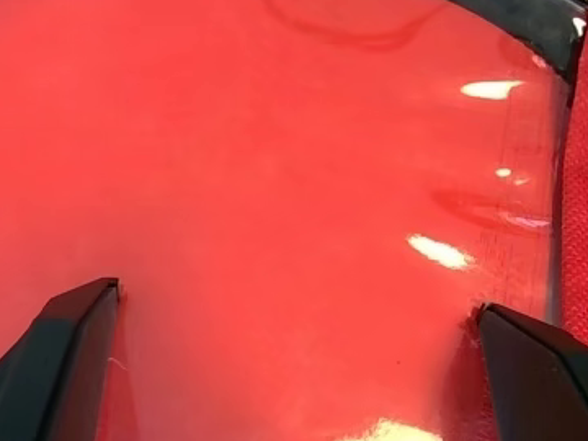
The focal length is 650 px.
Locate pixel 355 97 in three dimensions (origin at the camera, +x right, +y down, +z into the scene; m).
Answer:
(0.014, -0.028, 0.153)

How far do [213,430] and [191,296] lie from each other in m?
0.03

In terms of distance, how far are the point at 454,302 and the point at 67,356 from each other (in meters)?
0.08

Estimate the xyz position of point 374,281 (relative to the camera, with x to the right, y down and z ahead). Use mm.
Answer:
(17, 13, 135)

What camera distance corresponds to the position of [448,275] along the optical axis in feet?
0.45

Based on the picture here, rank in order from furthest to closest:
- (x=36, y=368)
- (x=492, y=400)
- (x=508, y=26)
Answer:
1. (x=508, y=26)
2. (x=492, y=400)
3. (x=36, y=368)

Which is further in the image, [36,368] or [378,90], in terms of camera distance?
[378,90]

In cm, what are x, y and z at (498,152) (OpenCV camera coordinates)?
(4.6, -1.5, 15.0)

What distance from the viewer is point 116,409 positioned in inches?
4.67

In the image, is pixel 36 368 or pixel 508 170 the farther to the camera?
pixel 508 170

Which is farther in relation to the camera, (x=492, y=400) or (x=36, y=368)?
(x=492, y=400)

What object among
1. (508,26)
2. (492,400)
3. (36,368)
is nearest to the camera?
(36,368)

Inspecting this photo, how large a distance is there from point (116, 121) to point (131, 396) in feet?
0.20

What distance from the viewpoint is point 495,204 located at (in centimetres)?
14.5

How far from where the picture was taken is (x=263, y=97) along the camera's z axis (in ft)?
0.49

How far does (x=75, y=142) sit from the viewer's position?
14.2 centimetres

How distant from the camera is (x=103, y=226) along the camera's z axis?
0.13m

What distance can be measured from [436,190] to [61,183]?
8.2 cm

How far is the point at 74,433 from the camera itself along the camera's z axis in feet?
0.29

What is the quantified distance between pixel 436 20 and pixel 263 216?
0.07m

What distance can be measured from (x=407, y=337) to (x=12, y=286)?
0.08m

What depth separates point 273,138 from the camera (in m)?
0.15

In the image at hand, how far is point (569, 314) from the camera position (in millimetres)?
133
